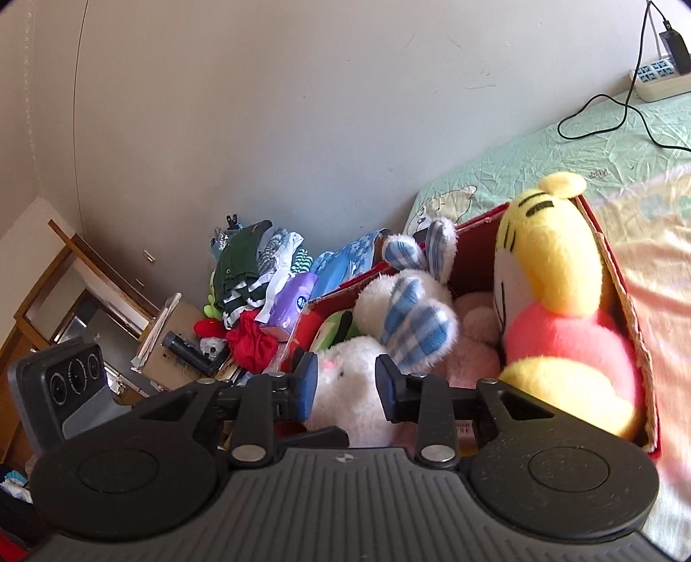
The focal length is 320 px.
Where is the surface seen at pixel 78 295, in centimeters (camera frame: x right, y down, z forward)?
(-353.5, 19.5, 314.7)

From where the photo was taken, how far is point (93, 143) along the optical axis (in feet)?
3.17

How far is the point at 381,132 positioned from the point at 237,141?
399 millimetres

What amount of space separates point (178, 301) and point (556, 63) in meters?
1.41

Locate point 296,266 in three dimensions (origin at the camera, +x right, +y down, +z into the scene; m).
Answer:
(-0.130, -0.034, 0.824)

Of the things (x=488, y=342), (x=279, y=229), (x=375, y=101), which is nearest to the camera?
(x=488, y=342)

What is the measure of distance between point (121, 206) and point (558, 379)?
171.2 centimetres

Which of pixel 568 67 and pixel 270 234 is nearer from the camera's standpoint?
pixel 568 67

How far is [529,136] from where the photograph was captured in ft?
1.62

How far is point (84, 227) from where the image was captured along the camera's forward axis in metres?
1.68

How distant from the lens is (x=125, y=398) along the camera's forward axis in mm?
3170

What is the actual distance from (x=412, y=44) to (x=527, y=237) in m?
0.52

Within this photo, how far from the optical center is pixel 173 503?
3.8cm

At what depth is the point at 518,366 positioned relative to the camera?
10.0 centimetres

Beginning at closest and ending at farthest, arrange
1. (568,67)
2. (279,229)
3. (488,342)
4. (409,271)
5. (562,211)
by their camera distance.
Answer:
(562,211), (488,342), (409,271), (568,67), (279,229)

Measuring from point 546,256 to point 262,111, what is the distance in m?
0.74

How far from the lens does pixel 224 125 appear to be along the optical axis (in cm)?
74.6

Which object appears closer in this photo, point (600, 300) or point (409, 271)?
point (600, 300)

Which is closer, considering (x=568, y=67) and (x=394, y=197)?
(x=568, y=67)

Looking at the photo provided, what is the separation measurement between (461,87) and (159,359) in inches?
50.12

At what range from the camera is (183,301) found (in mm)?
1206

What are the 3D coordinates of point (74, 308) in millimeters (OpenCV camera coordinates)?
(-3610, 367, 3114)

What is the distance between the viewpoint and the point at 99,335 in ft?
10.07
